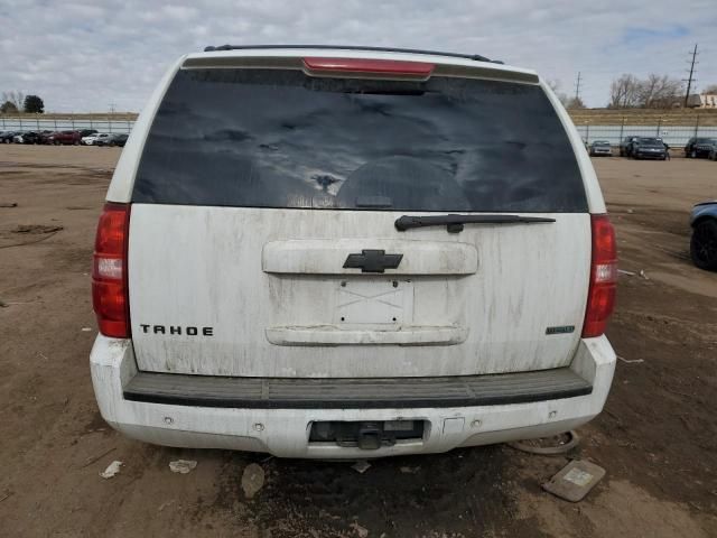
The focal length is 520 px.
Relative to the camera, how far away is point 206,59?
2.21m

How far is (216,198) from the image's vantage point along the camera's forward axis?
6.83ft

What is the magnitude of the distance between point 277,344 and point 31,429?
2168 millimetres

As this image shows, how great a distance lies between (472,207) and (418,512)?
4.97ft

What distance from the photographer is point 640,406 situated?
3752 mm

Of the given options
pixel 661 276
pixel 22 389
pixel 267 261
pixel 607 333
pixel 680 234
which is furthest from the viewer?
pixel 680 234

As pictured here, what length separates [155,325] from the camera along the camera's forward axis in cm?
214

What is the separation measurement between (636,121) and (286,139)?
74.0 meters

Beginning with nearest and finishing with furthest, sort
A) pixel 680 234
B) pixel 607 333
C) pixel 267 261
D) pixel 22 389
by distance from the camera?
pixel 267 261 → pixel 22 389 → pixel 607 333 → pixel 680 234

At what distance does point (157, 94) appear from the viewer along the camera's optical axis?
224 centimetres

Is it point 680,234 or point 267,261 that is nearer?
point 267,261

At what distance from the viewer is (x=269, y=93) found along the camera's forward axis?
2.21m

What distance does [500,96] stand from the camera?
233 centimetres

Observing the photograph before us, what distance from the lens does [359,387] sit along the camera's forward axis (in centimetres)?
218

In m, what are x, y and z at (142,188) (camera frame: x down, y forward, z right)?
(-0.32, 2.10, -0.86)

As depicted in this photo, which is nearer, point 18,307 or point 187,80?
point 187,80

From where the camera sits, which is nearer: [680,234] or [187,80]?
[187,80]

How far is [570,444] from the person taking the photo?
321 cm

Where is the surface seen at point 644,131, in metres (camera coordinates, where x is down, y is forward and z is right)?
(-14.96, 57.19, 31.20)

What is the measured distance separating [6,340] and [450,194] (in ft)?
14.3

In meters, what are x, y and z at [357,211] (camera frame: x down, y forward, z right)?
(-0.23, 2.12, 0.00)

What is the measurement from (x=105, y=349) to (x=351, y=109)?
4.65 ft

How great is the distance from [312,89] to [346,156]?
1.08 feet
